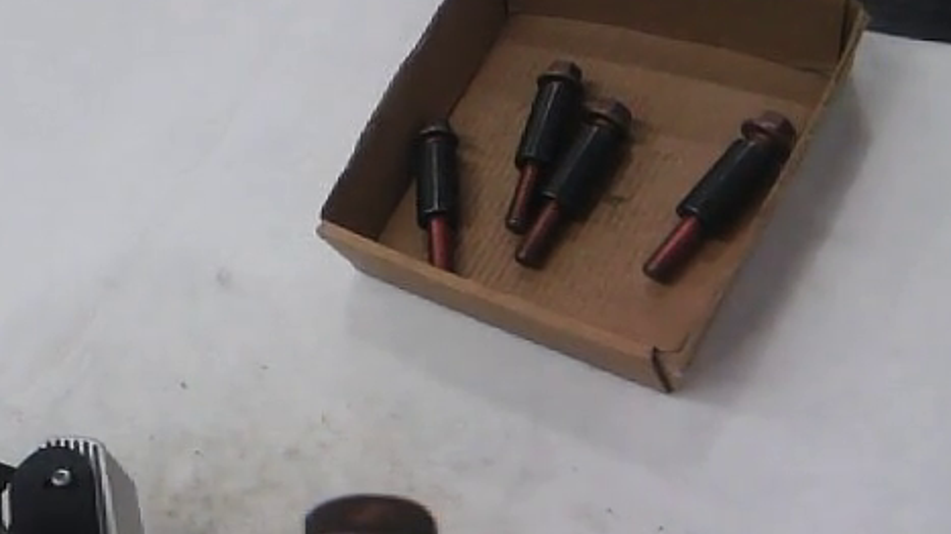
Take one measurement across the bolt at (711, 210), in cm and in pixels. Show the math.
Actual span ≈ 7.4 cm
Endpoints: (656, 280), (785, 119)
Apparent span = √((785 - 656)² + (280 - 119)²) = 206 px
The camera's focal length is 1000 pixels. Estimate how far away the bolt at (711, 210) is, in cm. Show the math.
Distance from the camera = focal length · actual span / apparent span = 1000 · 7.4 / 206 = 35.9 cm
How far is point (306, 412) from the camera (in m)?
0.426
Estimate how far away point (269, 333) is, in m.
0.449
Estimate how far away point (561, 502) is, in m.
0.369
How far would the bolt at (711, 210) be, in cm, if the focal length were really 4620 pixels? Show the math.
Distance from the camera = focal length · actual span / apparent span = 4620 · 7.4 / 206 = 166.0 cm
